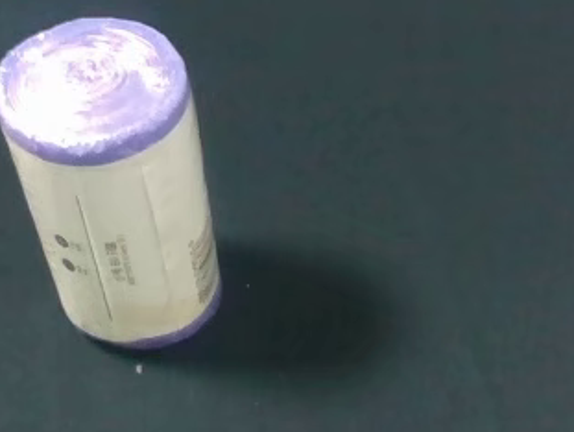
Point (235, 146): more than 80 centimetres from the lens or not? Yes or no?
no
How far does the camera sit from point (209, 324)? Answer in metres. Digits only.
0.458
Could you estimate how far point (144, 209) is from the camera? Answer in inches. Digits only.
15.2
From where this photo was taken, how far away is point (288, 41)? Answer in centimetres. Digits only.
58.6
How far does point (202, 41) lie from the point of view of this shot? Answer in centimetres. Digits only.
58.8
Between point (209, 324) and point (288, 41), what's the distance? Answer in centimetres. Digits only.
18.7
